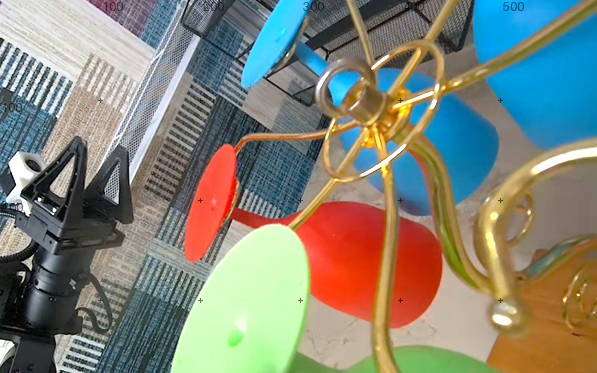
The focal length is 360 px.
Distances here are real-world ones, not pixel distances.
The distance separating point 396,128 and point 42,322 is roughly 37.9 cm.
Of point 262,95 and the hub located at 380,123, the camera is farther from point 262,95.
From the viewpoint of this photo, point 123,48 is 68.8 cm away.
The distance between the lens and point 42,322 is 32.6 cm.
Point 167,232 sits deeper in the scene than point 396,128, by 55.9 cm.
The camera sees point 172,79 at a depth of 63.7 cm.
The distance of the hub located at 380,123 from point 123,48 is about 68.7 cm.
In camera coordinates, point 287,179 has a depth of 88.5 cm.
